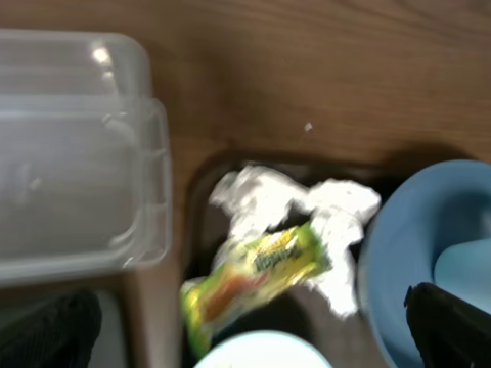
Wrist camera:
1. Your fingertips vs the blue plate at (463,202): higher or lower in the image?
Lower
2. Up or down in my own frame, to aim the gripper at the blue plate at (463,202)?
Down
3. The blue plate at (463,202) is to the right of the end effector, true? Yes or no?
Yes
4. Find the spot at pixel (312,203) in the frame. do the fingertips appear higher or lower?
Lower
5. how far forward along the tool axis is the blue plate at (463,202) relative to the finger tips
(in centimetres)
20.7 centimetres
